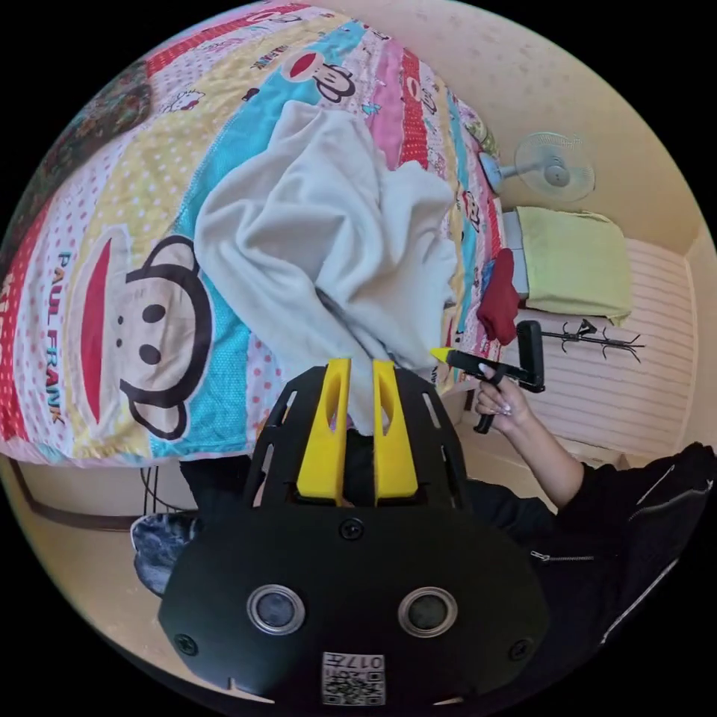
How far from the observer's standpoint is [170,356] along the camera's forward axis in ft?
0.56

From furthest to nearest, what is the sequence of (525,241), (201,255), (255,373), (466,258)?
(525,241)
(466,258)
(255,373)
(201,255)

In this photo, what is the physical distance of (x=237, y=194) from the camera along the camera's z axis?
0.564ft

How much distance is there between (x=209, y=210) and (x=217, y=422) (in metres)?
0.25

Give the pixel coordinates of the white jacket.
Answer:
(321, 246)

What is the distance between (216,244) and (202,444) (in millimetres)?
232

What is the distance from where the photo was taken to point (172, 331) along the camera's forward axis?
17.2 centimetres

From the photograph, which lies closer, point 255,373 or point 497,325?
point 255,373

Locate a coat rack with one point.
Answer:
[605,342]

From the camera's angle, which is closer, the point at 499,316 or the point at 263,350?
the point at 263,350

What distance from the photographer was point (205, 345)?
0.664 ft

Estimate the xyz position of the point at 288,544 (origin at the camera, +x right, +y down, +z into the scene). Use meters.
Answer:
(-0.018, 0.046, 0.041)

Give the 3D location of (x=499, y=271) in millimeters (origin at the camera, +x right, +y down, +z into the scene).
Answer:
(614, -417, 757)

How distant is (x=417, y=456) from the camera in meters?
0.07

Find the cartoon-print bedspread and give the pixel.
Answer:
[112, 321]

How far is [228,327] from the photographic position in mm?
219

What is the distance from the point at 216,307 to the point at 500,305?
3.074 ft

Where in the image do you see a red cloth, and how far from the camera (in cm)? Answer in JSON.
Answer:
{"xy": [499, 302], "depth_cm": 74.1}

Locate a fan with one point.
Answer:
(554,166)

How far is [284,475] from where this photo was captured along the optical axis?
6.4 cm

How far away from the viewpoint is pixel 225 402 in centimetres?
22.0

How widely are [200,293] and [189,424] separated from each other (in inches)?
5.87
